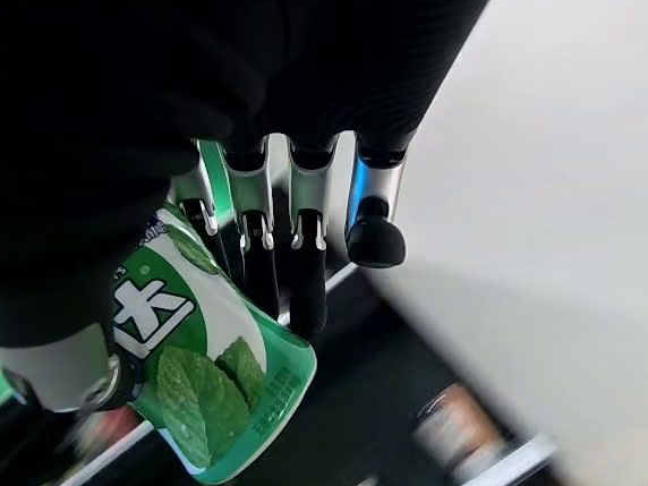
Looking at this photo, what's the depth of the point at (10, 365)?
About 0.063m
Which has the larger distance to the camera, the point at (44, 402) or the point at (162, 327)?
The point at (162, 327)
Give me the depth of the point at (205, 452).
About 0.100m
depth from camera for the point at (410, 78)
About 0.075m
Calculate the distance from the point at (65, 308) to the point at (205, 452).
About 0.066m
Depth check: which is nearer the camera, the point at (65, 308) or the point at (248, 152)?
The point at (65, 308)
